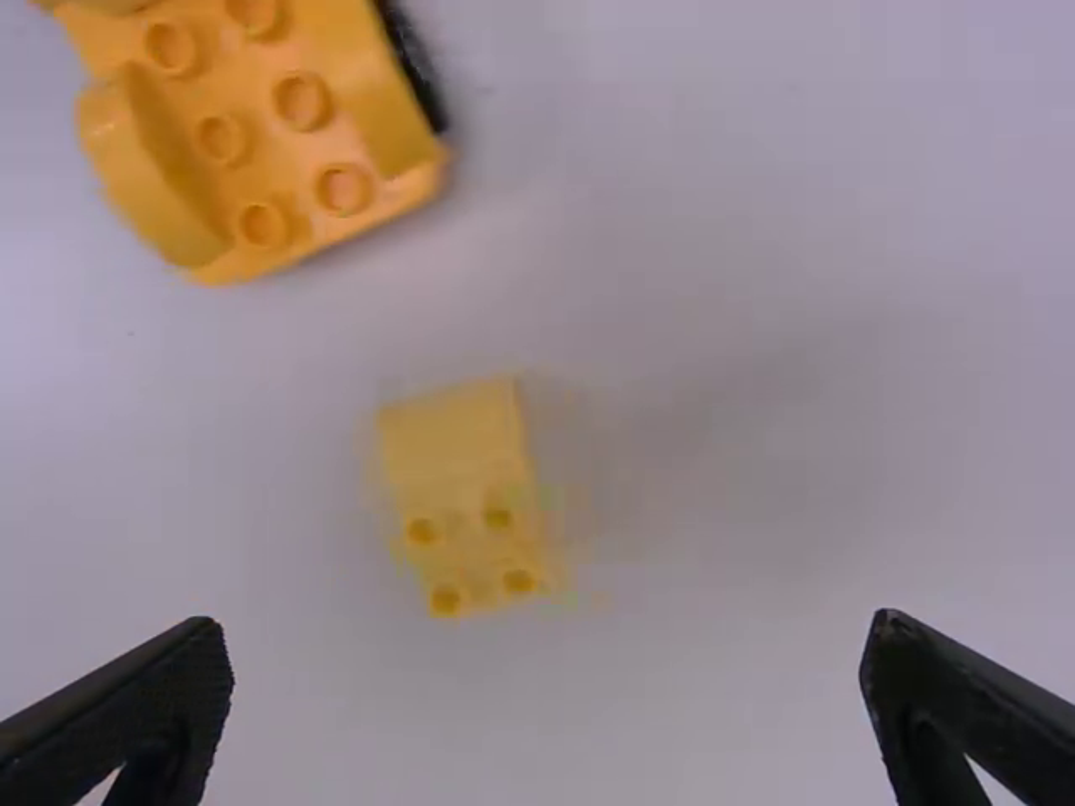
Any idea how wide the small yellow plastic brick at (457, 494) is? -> about 3.1 cm
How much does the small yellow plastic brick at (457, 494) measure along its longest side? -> about 5.0 cm
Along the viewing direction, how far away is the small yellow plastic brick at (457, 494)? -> about 13.8 cm
